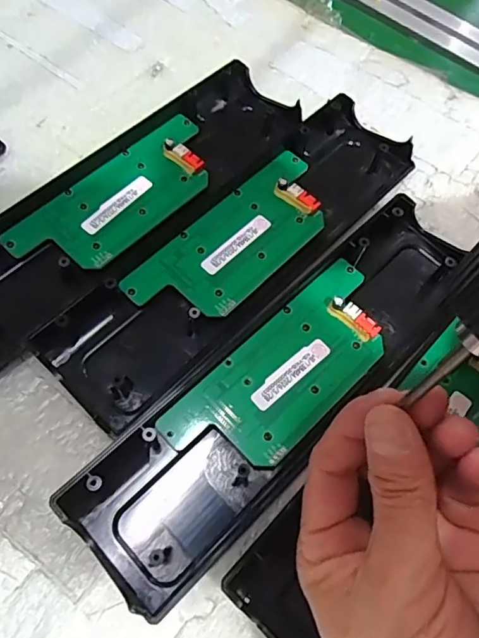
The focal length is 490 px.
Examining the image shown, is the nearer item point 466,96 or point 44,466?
point 44,466

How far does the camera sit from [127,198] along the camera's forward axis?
0.950ft

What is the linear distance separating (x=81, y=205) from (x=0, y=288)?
6.5cm

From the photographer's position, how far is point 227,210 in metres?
0.290

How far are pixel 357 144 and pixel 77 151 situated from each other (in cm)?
18.3

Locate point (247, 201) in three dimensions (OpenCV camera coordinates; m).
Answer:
(0.005, -0.070, 0.293)

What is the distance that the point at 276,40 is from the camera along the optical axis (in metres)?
0.368

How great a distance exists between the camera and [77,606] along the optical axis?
0.213 m

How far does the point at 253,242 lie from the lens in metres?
0.282

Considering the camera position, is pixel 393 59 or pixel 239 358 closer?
pixel 239 358

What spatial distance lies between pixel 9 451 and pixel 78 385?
1.73 inches

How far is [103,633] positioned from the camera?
20.9cm

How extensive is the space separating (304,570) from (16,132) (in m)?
0.306

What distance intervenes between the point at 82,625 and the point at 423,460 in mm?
163

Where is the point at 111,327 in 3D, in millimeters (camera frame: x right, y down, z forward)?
(-68, 5, 263)

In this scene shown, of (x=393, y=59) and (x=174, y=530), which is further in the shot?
(x=393, y=59)

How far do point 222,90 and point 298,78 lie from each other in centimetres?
5.9

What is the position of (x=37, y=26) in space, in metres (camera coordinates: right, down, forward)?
(-0.149, -0.216, 0.363)

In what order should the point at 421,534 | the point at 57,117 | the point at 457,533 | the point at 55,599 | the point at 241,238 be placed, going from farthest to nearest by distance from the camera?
1. the point at 57,117
2. the point at 241,238
3. the point at 55,599
4. the point at 457,533
5. the point at 421,534

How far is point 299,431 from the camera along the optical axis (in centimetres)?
24.0

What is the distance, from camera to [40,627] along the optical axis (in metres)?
0.209

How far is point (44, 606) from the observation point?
213 mm

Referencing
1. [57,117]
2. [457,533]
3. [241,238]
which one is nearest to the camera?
[457,533]
